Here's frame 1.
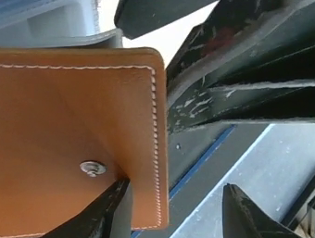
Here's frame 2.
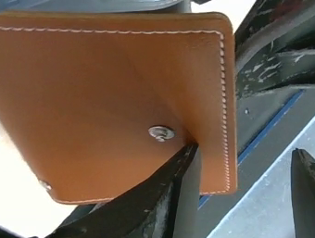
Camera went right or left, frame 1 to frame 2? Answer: left
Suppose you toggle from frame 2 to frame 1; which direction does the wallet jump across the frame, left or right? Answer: left
